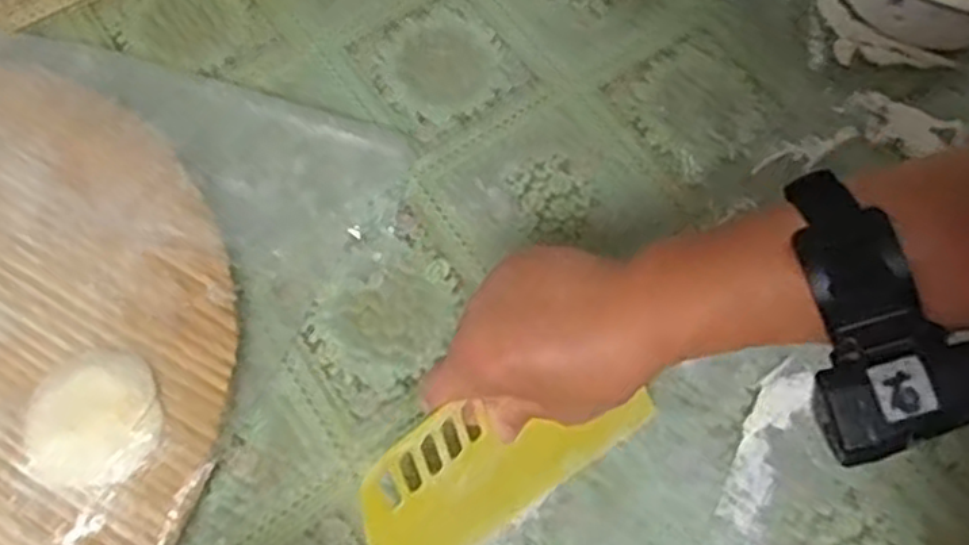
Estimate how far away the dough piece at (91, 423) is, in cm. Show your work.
Edges: (95, 352), (95, 492)
Real span ≈ 7.3 cm
Apparent span = 492 - 352 = 140 px
Focal length ≈ 880 px
Depth = focal length · real span / apparent span = 880 · 7.3 / 140 = 45.9 cm
